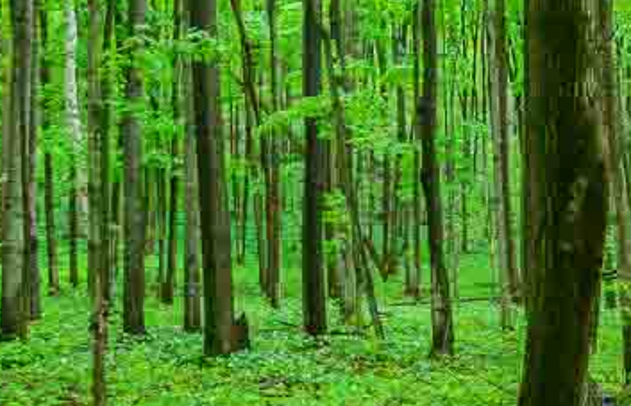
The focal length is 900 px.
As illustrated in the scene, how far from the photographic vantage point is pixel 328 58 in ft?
37.6

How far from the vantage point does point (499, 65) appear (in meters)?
12.3

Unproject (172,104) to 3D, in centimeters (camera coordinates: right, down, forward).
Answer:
(-311, -222, 2102)

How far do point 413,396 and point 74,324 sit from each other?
732cm

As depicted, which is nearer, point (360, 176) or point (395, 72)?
point (395, 72)

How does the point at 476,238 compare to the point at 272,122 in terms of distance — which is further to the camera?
the point at 476,238

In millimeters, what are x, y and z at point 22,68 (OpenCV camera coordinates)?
(-3607, -1692, 12080)

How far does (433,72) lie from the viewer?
1153 centimetres

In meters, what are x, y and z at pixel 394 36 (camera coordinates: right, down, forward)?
(2.44, -5.07, 27.36)

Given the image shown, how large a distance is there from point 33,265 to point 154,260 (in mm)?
15287

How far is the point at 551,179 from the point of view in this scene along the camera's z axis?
4172mm

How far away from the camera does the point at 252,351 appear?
11881 millimetres

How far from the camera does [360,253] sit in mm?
12634

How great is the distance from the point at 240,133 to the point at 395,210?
7.63 m

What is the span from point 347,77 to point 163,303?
7637mm

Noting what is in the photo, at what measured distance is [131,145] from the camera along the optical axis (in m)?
12.9

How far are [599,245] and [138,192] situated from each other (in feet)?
32.2

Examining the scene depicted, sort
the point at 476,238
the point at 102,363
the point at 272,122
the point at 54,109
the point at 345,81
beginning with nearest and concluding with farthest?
the point at 102,363 < the point at 272,122 < the point at 345,81 < the point at 54,109 < the point at 476,238

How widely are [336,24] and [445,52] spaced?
13300 mm

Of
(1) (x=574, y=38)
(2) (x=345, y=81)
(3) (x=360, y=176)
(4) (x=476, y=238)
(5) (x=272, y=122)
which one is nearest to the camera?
(1) (x=574, y=38)

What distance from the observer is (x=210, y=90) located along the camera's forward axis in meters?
11.6

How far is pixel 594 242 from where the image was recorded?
13.6 feet

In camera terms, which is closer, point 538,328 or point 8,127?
point 538,328
